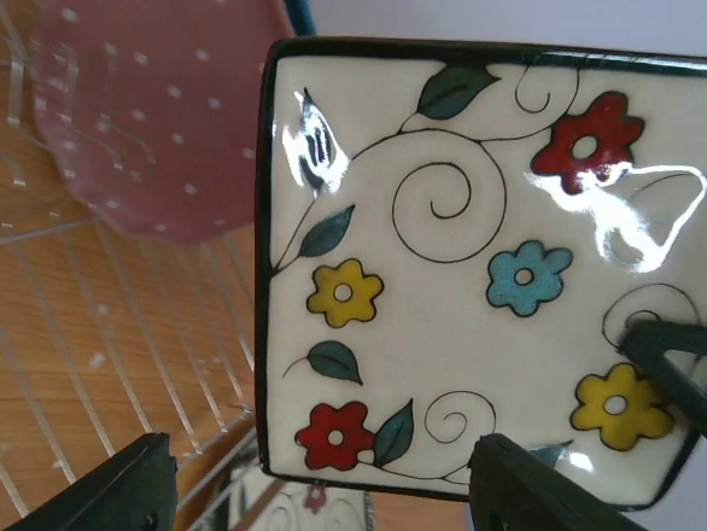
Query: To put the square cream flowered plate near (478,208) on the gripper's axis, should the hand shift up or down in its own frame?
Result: For pointing at the square cream flowered plate near (478,208), the required vertical shift in the tool frame is up.
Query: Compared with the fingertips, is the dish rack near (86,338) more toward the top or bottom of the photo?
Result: The dish rack near (86,338) is closer to the top edge than the fingertips.
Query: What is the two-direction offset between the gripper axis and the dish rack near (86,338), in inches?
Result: Aligning the claw with the dish rack near (86,338) in the gripper's frame takes 6.7 inches left and 4.0 inches down.
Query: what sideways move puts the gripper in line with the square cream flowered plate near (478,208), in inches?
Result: Roughly 2.5 inches right for the square cream flowered plate near (478,208).
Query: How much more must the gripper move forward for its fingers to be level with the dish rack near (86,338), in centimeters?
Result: 21.9 centimeters along the approach axis.
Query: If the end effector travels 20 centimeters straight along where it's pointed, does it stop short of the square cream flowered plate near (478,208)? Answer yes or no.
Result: No
